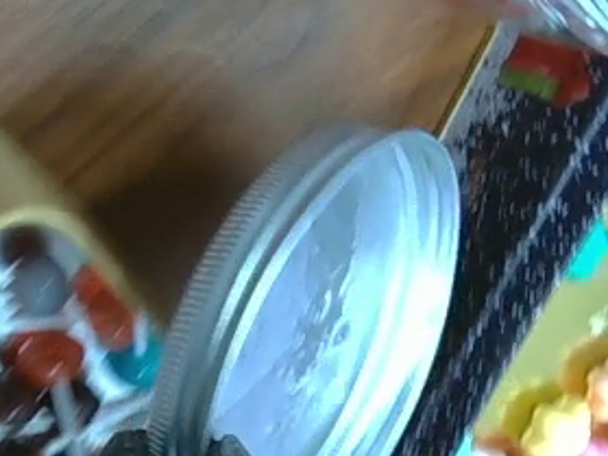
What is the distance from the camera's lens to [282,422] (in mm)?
173

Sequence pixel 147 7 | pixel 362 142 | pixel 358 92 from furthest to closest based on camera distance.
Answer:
pixel 358 92 > pixel 147 7 > pixel 362 142

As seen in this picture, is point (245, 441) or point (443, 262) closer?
point (245, 441)

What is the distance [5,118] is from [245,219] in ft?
0.211

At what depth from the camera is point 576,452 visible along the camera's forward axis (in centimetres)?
28.9

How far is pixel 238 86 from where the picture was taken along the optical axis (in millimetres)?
199

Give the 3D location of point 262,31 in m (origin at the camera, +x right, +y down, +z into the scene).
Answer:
(-0.010, -0.043, 0.198)

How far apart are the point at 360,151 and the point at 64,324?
0.260 feet

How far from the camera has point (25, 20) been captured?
171 mm

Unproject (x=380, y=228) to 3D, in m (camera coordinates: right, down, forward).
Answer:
(0.015, 0.000, 0.175)

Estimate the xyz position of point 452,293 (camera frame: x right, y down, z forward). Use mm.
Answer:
(35, 16, 212)

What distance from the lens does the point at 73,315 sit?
0.618ft

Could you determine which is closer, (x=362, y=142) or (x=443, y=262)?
(x=362, y=142)

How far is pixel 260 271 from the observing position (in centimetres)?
14.1

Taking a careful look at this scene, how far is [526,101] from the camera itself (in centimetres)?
21.3

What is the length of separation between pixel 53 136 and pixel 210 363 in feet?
0.240

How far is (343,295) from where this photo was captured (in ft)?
0.581

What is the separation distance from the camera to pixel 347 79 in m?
0.213

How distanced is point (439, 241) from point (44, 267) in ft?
0.275

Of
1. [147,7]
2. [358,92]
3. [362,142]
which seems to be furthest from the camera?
[358,92]

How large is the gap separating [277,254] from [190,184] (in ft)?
0.216

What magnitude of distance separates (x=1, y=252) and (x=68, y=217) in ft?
0.150
